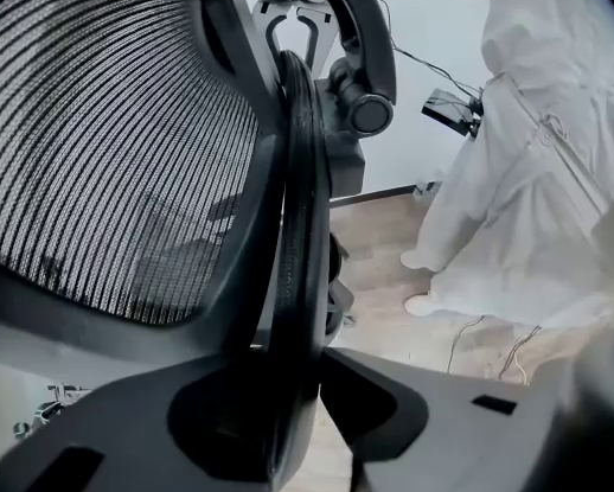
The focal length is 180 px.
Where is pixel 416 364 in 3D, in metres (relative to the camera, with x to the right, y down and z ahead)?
(0.583, 0.600, 0.735)

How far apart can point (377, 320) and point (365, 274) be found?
26.8cm

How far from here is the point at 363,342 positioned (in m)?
0.863

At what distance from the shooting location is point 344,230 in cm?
114.2

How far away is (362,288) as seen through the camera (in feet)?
3.204

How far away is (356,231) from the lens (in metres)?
1.114

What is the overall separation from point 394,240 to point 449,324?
1.854 feet

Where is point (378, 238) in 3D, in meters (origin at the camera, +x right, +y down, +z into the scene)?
(0.434, -0.048, 1.053)

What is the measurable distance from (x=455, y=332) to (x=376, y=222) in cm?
78.0

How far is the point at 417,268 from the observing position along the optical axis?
0.903 meters

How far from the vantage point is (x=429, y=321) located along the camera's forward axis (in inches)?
31.41

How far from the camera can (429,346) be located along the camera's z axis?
2.458 feet

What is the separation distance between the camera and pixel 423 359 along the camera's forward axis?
73.2 centimetres

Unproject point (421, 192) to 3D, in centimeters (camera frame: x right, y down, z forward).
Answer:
(70.0, -33.8, 99.7)

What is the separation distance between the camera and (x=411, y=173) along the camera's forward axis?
967 mm
